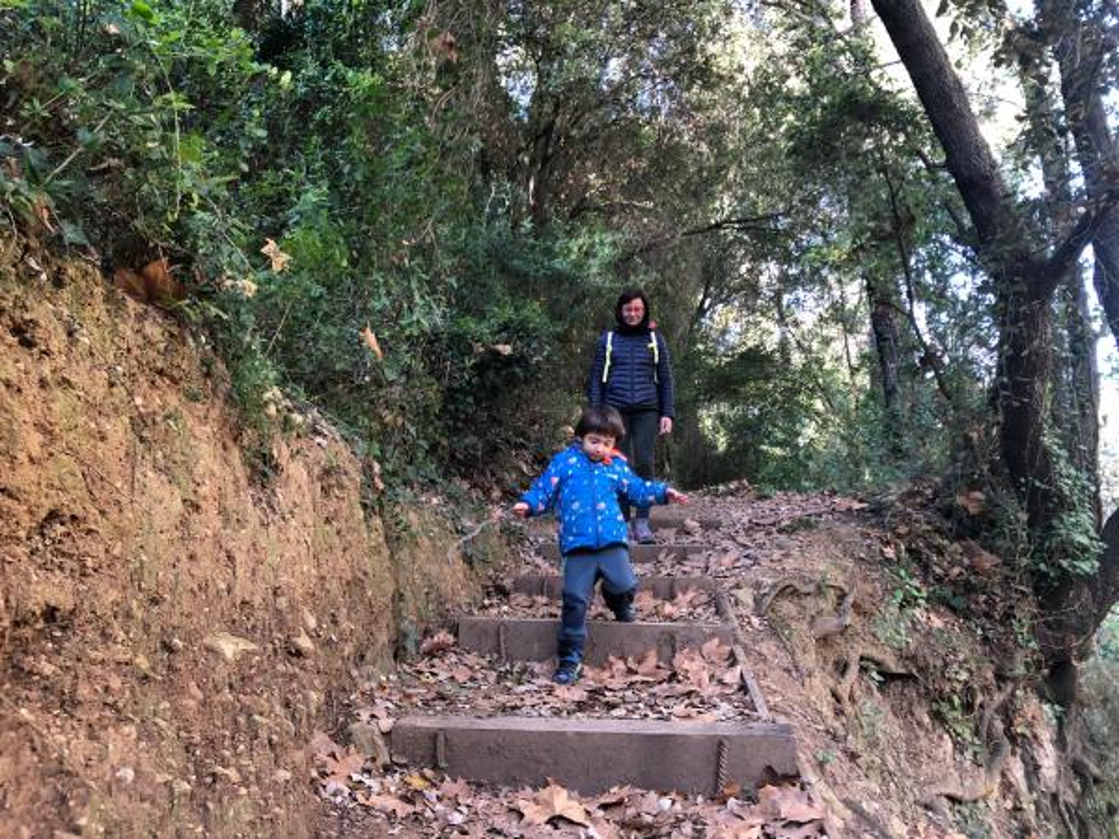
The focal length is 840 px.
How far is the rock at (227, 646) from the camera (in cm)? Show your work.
Edge pixels: (206, 636), (254, 651)
True span ≈ 18.4 cm
Span in the image = √((254 − 206)² + (651 − 636)²) = 50 px
Depth = focal length × true span / span in the image = 840 × 18.4 / 50 = 309.1 cm
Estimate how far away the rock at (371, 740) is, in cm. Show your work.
Edge pixels: (354, 722), (386, 764)
True span ≈ 23.8 cm
Span in the image = √((386 − 354)² + (764 − 722)²) = 53 px
Depth = focal length × true span / span in the image = 840 × 23.8 / 53 = 377.2 cm
